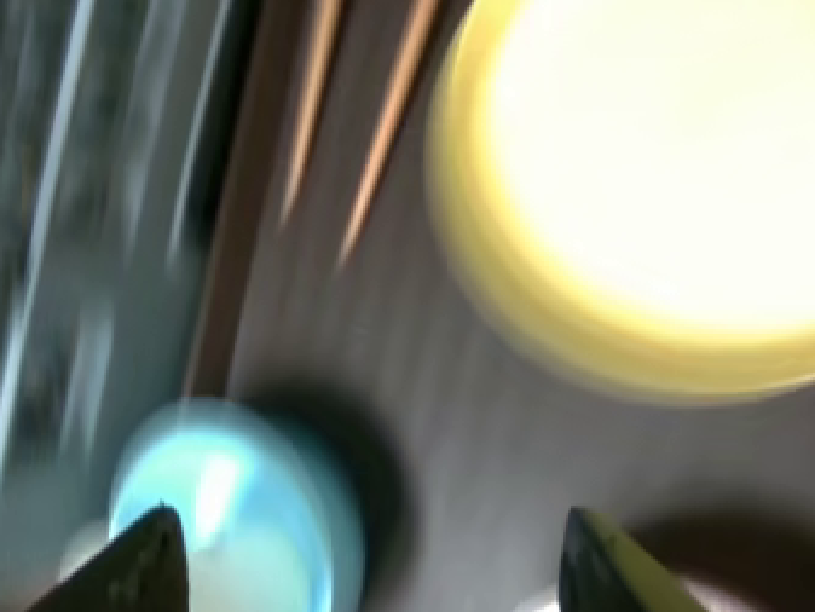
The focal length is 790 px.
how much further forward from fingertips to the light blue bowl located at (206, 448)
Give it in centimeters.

20.4 centimeters.

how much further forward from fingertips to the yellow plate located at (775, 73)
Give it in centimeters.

19.5 centimeters.

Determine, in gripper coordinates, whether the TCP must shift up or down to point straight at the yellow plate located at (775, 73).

Up.

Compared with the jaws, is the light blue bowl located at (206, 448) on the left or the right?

Left.

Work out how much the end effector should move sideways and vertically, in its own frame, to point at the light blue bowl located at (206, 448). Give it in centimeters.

Left by 6.8 centimeters, then down by 13.1 centimeters.

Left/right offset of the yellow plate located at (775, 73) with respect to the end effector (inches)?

Right by 5.4 inches.

